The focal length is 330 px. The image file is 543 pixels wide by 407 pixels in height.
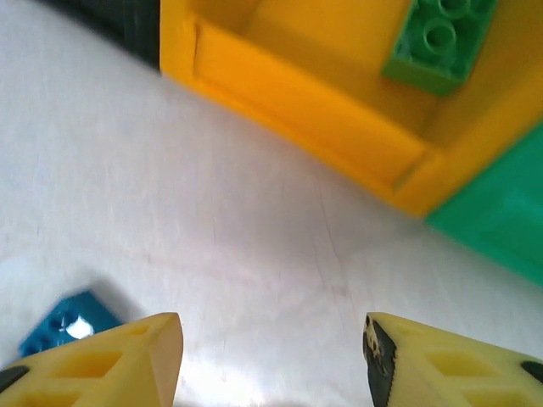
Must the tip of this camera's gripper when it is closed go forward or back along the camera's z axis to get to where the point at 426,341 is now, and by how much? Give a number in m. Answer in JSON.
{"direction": "back", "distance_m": 0.021}

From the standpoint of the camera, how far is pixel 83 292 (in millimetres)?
163

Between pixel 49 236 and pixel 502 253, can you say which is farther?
pixel 49 236

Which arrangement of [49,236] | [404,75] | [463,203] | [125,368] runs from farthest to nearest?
[49,236] → [404,75] → [463,203] → [125,368]

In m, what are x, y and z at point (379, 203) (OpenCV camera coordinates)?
(0.054, 0.000, 0.160)

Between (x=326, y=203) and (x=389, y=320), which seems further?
(x=326, y=203)

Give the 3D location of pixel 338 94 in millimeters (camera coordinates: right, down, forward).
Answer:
(25, -39, 118)

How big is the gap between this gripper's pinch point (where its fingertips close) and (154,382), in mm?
33

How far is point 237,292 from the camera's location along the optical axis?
6.41 inches

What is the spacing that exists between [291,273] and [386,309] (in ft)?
0.158

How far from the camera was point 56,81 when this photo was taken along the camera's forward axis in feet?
0.565

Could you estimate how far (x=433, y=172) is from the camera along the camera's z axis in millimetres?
112

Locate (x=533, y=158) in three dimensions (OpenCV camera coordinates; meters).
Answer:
(0.077, -0.013, 0.095)

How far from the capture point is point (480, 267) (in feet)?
0.512

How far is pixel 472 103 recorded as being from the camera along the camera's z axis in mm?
112

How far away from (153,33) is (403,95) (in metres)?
0.112

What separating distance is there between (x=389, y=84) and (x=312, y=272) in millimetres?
96

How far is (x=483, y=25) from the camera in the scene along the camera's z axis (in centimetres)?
13.5

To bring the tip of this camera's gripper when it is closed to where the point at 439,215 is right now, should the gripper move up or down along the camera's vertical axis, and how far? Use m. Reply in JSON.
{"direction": "up", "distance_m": 0.031}

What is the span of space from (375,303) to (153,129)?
13.9 centimetres

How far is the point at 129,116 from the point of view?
0.169m

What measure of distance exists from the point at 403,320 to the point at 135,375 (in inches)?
2.45

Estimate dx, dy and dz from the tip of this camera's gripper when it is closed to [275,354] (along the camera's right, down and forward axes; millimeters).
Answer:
(2, 37, 68)

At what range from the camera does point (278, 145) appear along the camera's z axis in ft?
0.538

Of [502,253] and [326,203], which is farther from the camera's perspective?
[326,203]

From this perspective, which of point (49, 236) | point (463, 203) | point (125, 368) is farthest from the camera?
point (49, 236)

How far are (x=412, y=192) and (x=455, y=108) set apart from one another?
39 millimetres
